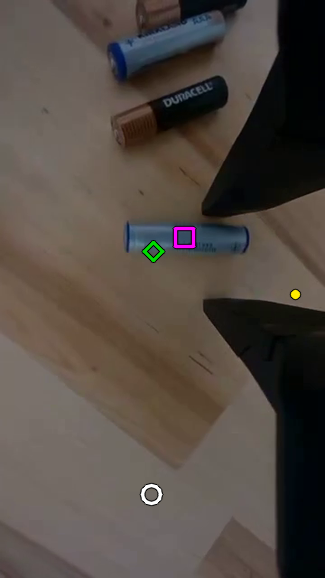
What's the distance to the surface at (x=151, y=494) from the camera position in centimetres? Approximately 10.0 cm.
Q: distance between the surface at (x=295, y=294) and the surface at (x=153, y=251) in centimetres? Somewhere around 5.9 cm.
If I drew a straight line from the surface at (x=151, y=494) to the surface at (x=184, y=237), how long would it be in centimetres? Just about 8.9 cm.
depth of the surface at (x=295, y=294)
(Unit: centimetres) Its depth is about 11.5 cm.
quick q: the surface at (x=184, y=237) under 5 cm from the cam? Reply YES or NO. NO
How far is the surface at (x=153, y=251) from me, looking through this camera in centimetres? 10.2 cm.
